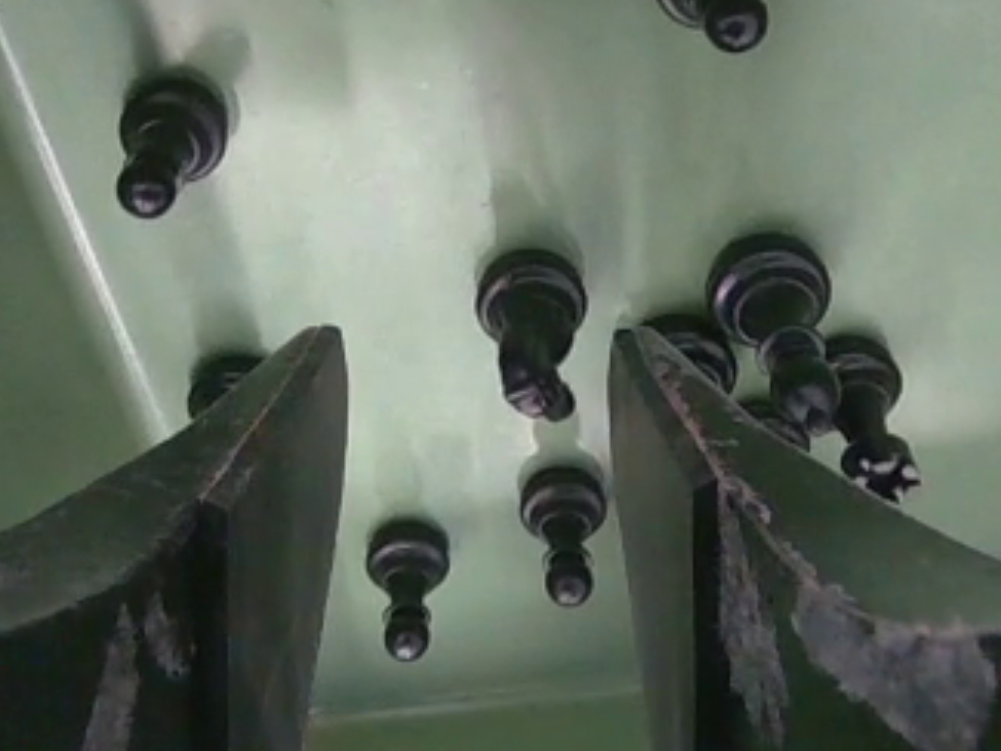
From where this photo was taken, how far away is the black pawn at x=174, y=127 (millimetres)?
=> 172 mm
